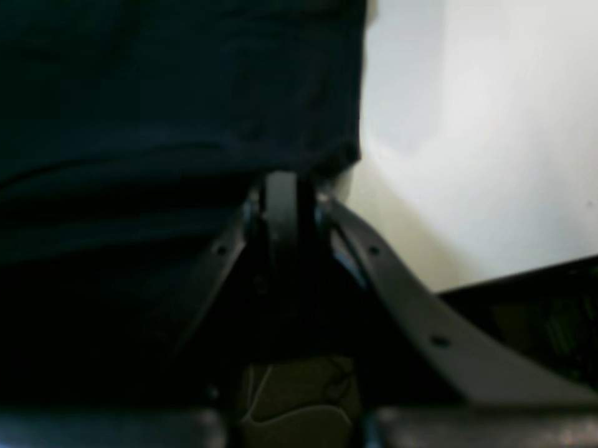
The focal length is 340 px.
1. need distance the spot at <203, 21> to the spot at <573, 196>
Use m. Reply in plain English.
In the real scene, the spot at <203, 21> and the spot at <573, 196> are separated by 0.285 m, point to point.
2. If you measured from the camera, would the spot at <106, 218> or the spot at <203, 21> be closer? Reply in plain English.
Of the spot at <106, 218> and the spot at <203, 21>, the lower depth value goes to the spot at <106, 218>.
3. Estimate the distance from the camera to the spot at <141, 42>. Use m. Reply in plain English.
Seen from the camera, the spot at <141, 42> lies at a depth of 0.225 m.
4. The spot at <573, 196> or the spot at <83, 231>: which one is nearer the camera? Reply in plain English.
Of the spot at <573, 196> and the spot at <83, 231>, the lower depth value goes to the spot at <83, 231>.
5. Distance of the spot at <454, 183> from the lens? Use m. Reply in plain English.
The depth of the spot at <454, 183> is 0.230 m.
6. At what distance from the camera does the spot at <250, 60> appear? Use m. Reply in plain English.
The distance from the camera to the spot at <250, 60> is 0.222 m.
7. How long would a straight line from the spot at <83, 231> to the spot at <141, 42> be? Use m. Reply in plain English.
The distance from the spot at <83, 231> to the spot at <141, 42> is 0.133 m.
